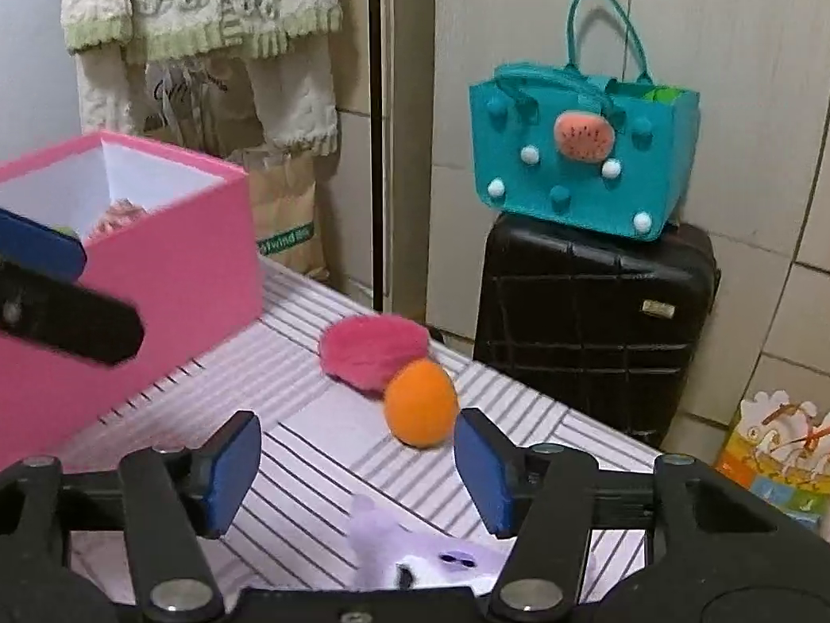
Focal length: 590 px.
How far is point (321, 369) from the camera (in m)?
0.358
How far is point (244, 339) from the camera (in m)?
0.384
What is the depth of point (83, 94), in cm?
95.4
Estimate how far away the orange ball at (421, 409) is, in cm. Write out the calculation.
Physical span ≈ 4.4 cm
Edge pixels: (407, 366), (434, 446)
Span in the image = √((434 − 407)² + (446 − 366)²) = 84 px
Distance from the camera = focal length × physical span / span in the image = 590 × 4.4 / 84 = 30.9 cm
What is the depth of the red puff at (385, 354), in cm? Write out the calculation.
Physical span ≈ 6.2 cm
Edge pixels: (319, 354), (426, 354)
Span in the image = 426 − 319 = 107 px
Distance from the camera = focal length × physical span / span in the image = 590 × 6.2 / 107 = 34.2 cm
